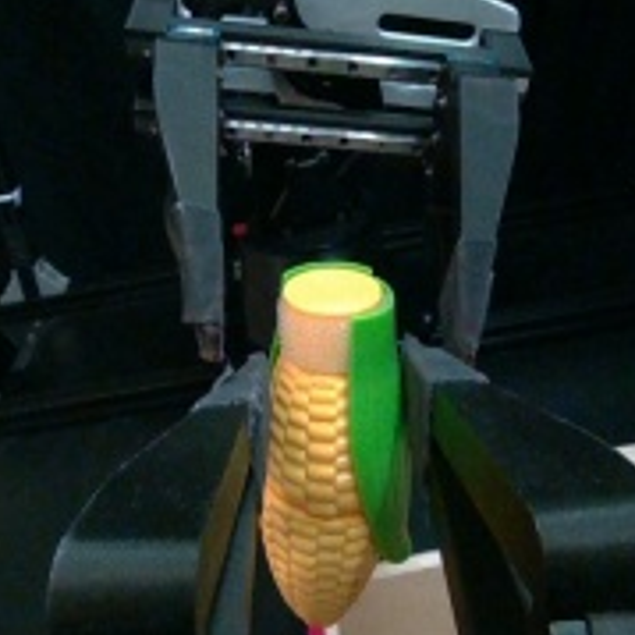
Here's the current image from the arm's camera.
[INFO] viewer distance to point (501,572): 11cm
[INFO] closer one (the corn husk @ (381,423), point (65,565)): point (65,565)
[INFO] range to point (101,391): 49cm
